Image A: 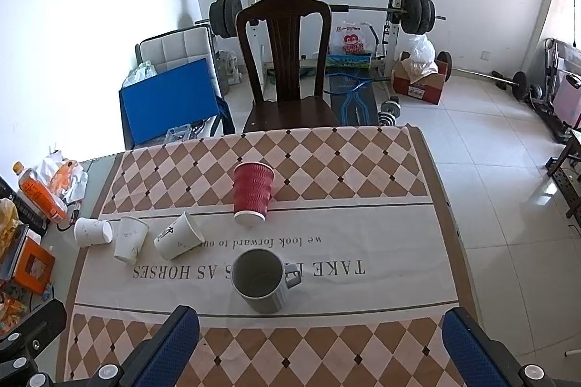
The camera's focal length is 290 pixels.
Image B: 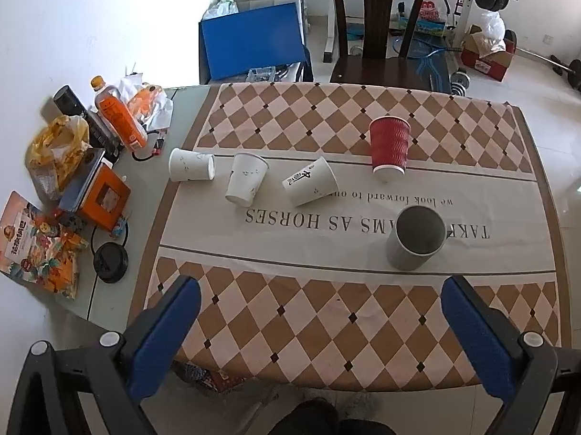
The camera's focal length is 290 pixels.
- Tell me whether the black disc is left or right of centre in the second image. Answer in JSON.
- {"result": "left"}
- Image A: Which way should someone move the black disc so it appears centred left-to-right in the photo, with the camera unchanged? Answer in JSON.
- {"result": "left"}
